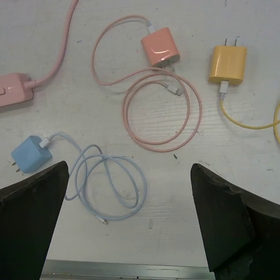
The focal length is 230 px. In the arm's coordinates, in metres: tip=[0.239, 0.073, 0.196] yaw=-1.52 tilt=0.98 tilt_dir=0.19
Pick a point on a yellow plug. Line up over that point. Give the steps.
Yellow plug: at (228, 63)
Spot straight below the gripper: (160, 165)
Offset right in the image: about 0.091 m
Offset up in the image: about 0.130 m
Image right, in the arm's axes = (cos(yaw), sin(yaw)) = (cos(-1.52), sin(-1.52)) = (0.051, -0.999)
Image up, in the arm's axes = (-sin(yaw), cos(yaw)) = (0.999, 0.051)
Move = offset right * image right + offset up * image up = 0.091 * (0.051, -0.999) + 0.130 * (0.999, 0.051) = (0.135, -0.084) m
Target = tip + move = (0.239, 0.073) + (0.135, -0.084) = (0.374, -0.011) m
Distance to move = sqrt(0.135^2 + (-0.084)^2) = 0.159 m
Lined up before the move (within 0.02 m)? 0.159 >= 0.02, so no
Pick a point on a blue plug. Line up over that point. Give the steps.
Blue plug: at (30, 155)
Spot straight below the gripper: (160, 165)
Offset right in the image: about -0.190 m
Offset up in the image: about 0.014 m
Image right, in the arm's axes = (cos(yaw), sin(yaw)) = (cos(-1.52), sin(-1.52)) = (0.051, -0.999)
Image up, in the arm's axes = (-sin(yaw), cos(yaw)) = (0.999, 0.051)
Move = offset right * image right + offset up * image up = -0.190 * (0.051, -0.999) + 0.014 * (0.999, 0.051) = (0.004, 0.191) m
Target = tip + move = (0.239, 0.073) + (0.004, 0.191) = (0.243, 0.264) m
Distance to move = sqrt(0.004^2 + 0.191^2) = 0.191 m
Lined up before the move (within 0.02 m)? 0.191 >= 0.02, so no
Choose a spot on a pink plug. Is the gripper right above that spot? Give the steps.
Pink plug: at (160, 47)
Spot straight below the gripper: (160, 165)
Offset right in the image: about 0.003 m
Offset up in the image: about 0.158 m
Image right, in the arm's axes = (cos(yaw), sin(yaw)) = (cos(-1.52), sin(-1.52)) = (0.051, -0.999)
Image up, in the arm's axes = (-sin(yaw), cos(yaw)) = (0.999, 0.051)
Move = offset right * image right + offset up * image up = 0.003 * (0.051, -0.999) + 0.158 * (0.999, 0.051) = (0.158, 0.005) m
Target = tip + move = (0.239, 0.073) + (0.158, 0.005) = (0.397, 0.078) m
Distance to move = sqrt(0.158^2 + 0.005^2) = 0.158 m
Lined up (within 0.02 m)? 0.158 >= 0.02, so no
